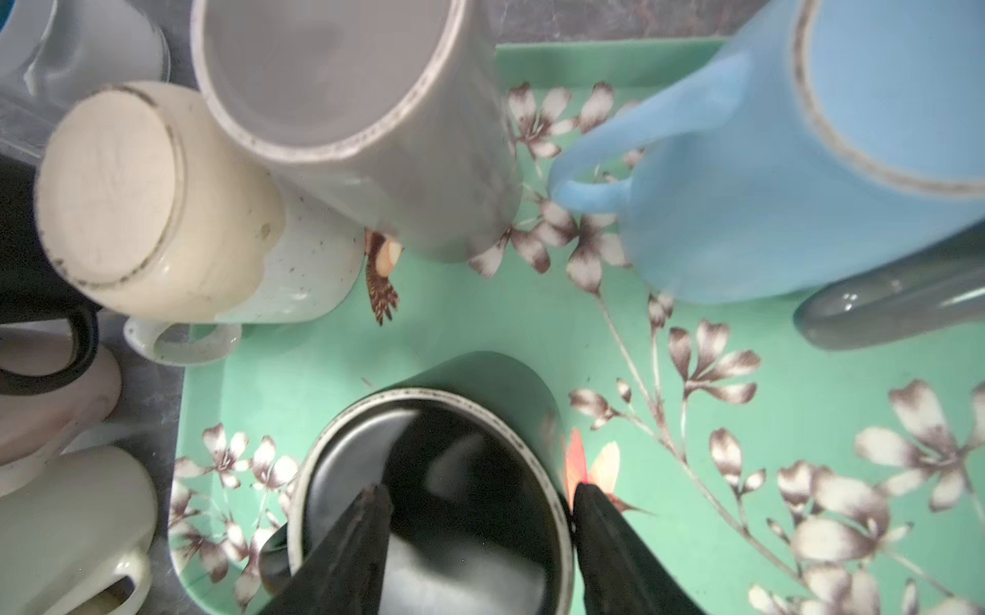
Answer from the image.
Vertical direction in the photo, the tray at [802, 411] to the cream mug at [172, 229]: up.
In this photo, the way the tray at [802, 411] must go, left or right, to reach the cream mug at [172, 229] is left.
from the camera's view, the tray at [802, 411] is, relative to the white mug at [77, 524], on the right.
